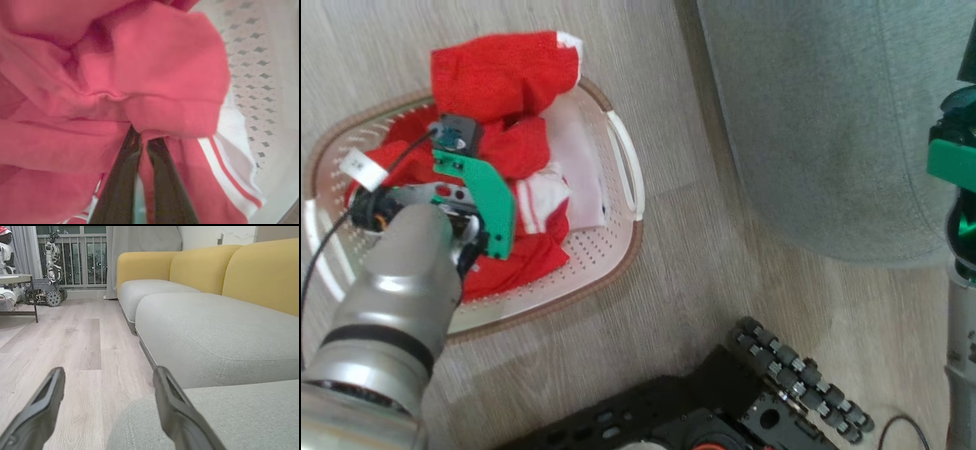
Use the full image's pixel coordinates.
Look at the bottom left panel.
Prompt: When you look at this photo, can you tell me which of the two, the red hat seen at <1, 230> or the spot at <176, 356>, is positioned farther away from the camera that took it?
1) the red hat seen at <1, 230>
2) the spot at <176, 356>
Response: 1)

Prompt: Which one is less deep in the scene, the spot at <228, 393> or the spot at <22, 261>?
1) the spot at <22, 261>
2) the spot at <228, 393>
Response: 2)

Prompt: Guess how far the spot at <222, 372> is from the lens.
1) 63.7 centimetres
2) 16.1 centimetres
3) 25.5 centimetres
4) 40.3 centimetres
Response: 1)

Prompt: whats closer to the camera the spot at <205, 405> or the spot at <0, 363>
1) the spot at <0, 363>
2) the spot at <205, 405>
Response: 2)

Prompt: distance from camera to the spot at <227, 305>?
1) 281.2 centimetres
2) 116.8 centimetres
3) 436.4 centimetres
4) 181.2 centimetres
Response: 2)

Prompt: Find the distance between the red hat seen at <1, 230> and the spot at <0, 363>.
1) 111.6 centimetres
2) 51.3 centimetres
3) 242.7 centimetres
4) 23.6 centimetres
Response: 3)

